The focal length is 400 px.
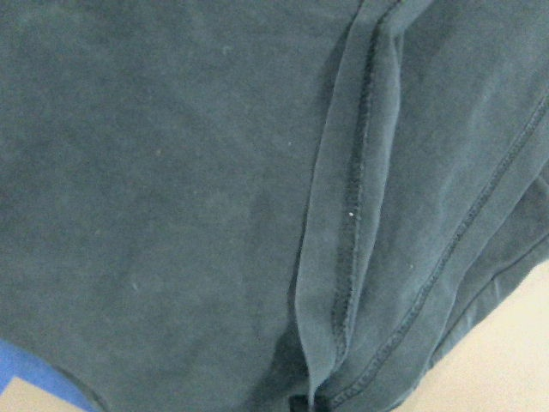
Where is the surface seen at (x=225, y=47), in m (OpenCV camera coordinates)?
(-0.020, -0.062, 0.157)

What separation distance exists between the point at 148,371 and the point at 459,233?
0.151 metres

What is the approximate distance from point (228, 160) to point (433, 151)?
0.307 ft

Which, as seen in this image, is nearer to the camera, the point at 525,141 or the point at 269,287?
the point at 269,287

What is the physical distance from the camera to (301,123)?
0.170m

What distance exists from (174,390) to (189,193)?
0.258ft

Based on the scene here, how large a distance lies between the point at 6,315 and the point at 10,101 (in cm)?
7.8

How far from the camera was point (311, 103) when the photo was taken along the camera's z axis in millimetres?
170

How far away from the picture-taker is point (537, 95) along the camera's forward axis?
19.9cm

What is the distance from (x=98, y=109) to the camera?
0.150 metres

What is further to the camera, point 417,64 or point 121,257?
point 417,64

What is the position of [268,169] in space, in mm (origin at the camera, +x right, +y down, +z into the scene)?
(-3, -15, 168)

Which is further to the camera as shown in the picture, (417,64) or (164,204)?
(417,64)

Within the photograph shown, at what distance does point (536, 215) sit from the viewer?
0.661 feet

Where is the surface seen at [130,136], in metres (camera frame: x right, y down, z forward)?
(-0.056, -0.026, 0.154)

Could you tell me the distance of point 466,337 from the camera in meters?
0.198

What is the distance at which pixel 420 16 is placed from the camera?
0.182 m

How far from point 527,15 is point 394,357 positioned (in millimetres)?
175

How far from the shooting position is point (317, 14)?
16.3cm

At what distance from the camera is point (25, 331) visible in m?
0.147
